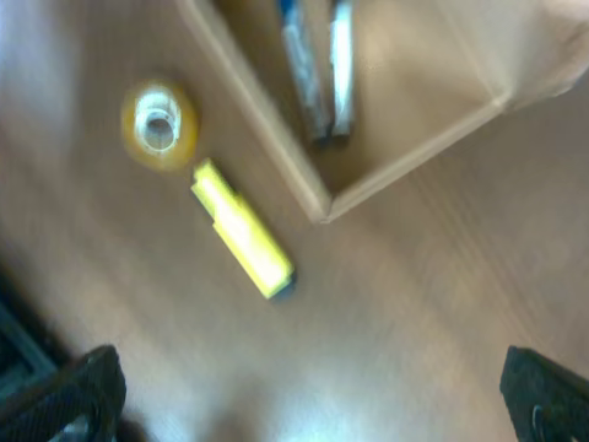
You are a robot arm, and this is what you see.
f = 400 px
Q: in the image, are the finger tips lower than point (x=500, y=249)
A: Yes
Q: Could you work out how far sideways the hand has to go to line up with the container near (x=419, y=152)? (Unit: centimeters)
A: Right by 8.5 centimeters
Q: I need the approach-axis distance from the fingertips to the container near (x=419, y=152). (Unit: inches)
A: 10.3 inches
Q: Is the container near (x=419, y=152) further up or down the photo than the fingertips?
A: Up
